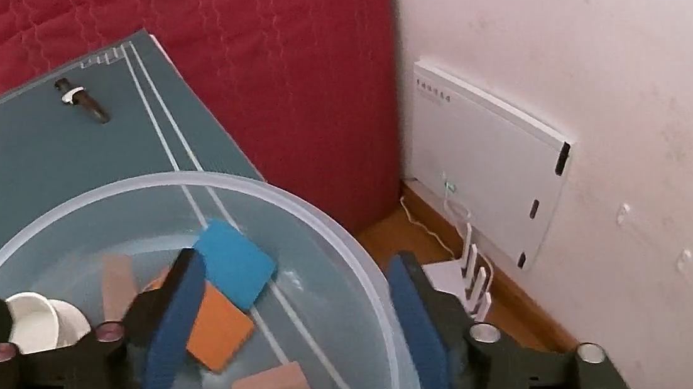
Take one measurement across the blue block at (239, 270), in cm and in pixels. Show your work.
True size: about 3.8 cm
Opposite edges: (200, 237), (262, 289)
Apparent size = sqrt((262 - 200)^2 + (289 - 237)^2) = 81 px
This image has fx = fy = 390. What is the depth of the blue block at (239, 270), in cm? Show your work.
Distance = focal length * true size / apparent size = 390 * 3.8 / 81 = 18.3 cm
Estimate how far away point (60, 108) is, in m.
0.392
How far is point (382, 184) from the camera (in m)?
1.032
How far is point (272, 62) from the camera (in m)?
0.708
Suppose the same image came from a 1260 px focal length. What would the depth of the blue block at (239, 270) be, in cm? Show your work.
Distance = focal length * true size / apparent size = 1260 * 3.8 / 81 = 59.1 cm
